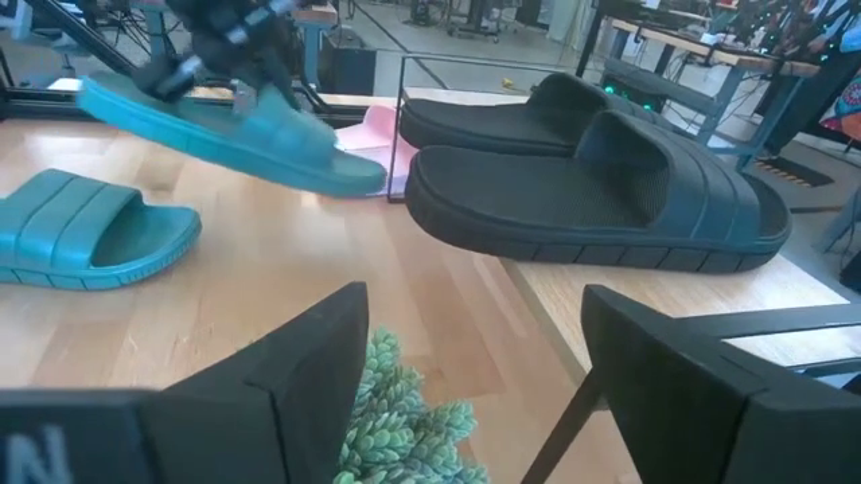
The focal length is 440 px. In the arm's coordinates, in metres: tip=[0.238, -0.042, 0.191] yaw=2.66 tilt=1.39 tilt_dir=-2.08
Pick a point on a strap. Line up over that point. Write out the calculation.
Strap: at (61, 210)
Where the gripper would land: below the image
Gap right in the image ~ -0.299 m
Gap up in the image ~ 0.236 m
Image right, in the arm's axes = (cos(yaw), sin(yaw)) = (cos(2.66), sin(2.66)) = (-0.886, 0.463)
Image up, in the arm's axes = (-sin(yaw), cos(yaw)) = (-0.463, -0.886)
Move = gap right * image right + gap up * image up = -0.299 * (-0.886, 0.463) + 0.236 * (-0.463, -0.886) = (0.156, -0.348) m
Goal = tip + move = (0.238, -0.042) + (0.156, -0.348) = (0.394, -0.390) m
Length of the move = sqrt(0.156**2 + (-0.348)**2) = 0.381 m
Lined up already (within 0.02 m)? 0.381 >= 0.02, so no
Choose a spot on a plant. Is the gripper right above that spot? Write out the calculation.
Plant: at (398, 451)
Where the gripper would land: below the image
Gap right in the image ~ -0.010 m
Gap up in the image ~ 0.016 m
Image right, in the arm's axes = (cos(yaw), sin(yaw)) = (cos(2.66), sin(2.66)) = (-0.886, 0.463)
Image up, in the arm's axes = (-sin(yaw), cos(yaw)) = (-0.463, -0.886)
Move = gap right * image right + gap up * image up = -0.010 * (-0.886, 0.463) + 0.016 * (-0.463, -0.886) = (0.001, -0.019) m
Goal = tip + move = (0.238, -0.042) + (0.001, -0.019) = (0.239, -0.061) m
Length of the move = sqrt(0.001**2 + (-0.019)**2) = 0.019 m
Lined up (within 0.02 m)? 0.019 < 0.02, so yes
